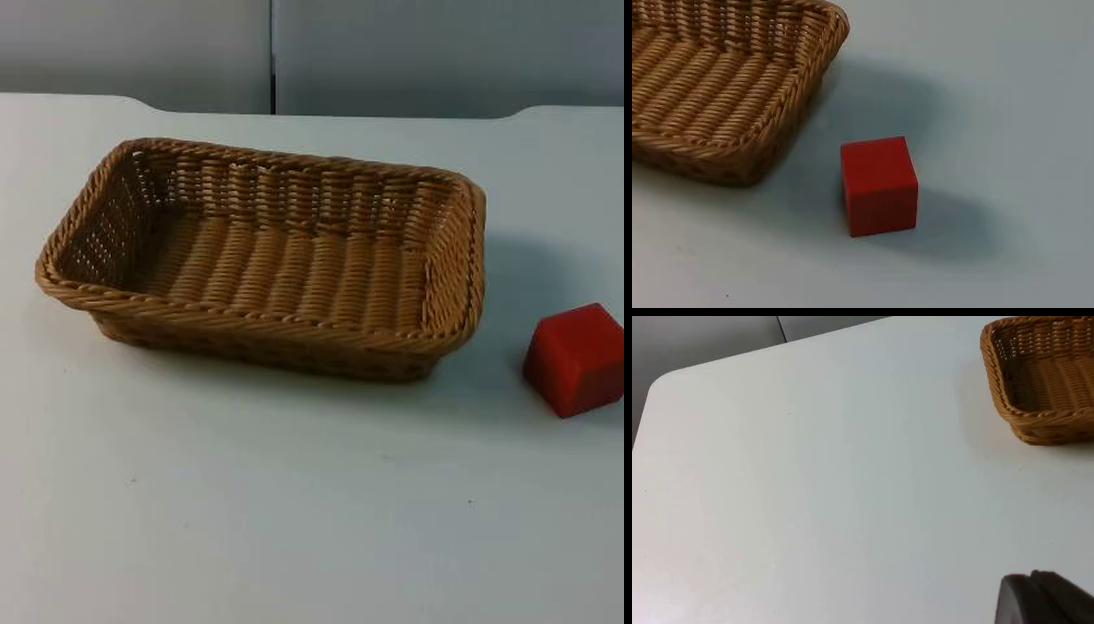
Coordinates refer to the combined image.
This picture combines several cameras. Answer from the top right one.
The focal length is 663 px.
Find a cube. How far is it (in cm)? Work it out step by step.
Position in the image: (879, 185)
Endpoints: (874, 140), (885, 233)
Size in the image = sqrt((885 - 874)**2 + (233 - 140)**2) = 94 px
Physical size ~ 6.8 cm
Depth = focal length * physical size / size in the image = 663 * 6.8 / 94 = 48.0 cm
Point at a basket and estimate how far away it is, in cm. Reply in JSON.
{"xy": [677, 66], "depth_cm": 62.1}
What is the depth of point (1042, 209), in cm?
50.4
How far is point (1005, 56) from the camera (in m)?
0.63
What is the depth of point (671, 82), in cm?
60.4
